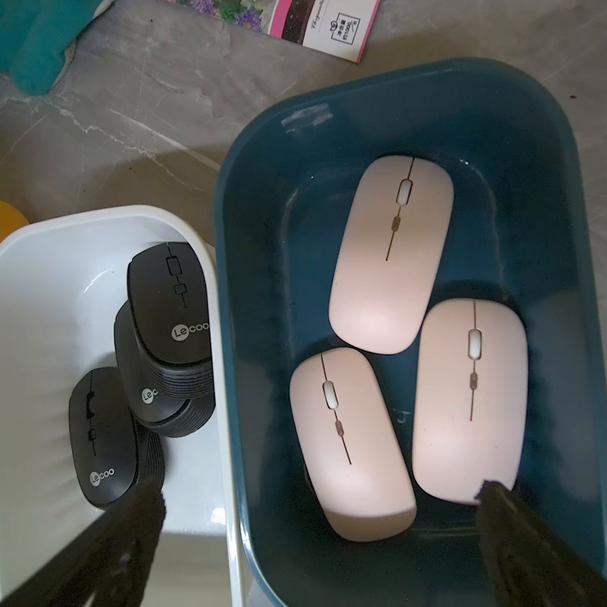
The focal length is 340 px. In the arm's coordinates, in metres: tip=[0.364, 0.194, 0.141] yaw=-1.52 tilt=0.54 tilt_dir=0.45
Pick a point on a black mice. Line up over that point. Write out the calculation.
Black mice: pixel (117, 451)
Going straight down, the gripper lands at: (349, 402)
Gap right in the image ~ -0.155 m
Gap up in the image ~ -0.039 m
Image right, in the arm's axes = (cos(yaw), sin(yaw)) = (cos(-1.52), sin(-1.52)) = (0.051, -0.999)
Image up, in the arm's axes = (-sin(yaw), cos(yaw)) = (0.999, 0.051)
Move = gap right * image right + gap up * image up = -0.155 * (0.051, -0.999) + (-0.039) * (0.999, 0.051) = (-0.047, 0.153) m
Target = tip + move = (0.364, 0.194) + (-0.047, 0.153) = (0.317, 0.347) m
Distance to move = sqrt((-0.047)**2 + 0.153**2) = 0.160 m
Lined up before moving (within 0.02 m)? 0.160 >= 0.02, so no
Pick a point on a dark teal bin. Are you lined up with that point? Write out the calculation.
Dark teal bin: pixel (468, 115)
Going straight down, the gripper lands at: (349, 402)
Gap right in the image ~ 0.061 m
Gap up in the image ~ 0.142 m
Image right, in the arm's axes = (cos(yaw), sin(yaw)) = (cos(-1.52), sin(-1.52)) = (0.051, -0.999)
Image up, in the arm's axes = (-sin(yaw), cos(yaw)) = (0.999, 0.051)
Move = gap right * image right + gap up * image up = 0.061 * (0.051, -0.999) + 0.142 * (0.999, 0.051) = (0.145, -0.054) m
Target = tip + move = (0.364, 0.194) + (0.145, -0.054) = (0.509, 0.140) m
Distance to move = sqrt(0.145**2 + (-0.054)**2) = 0.155 m
Lined up (within 0.02 m)? 0.155 >= 0.02, so no
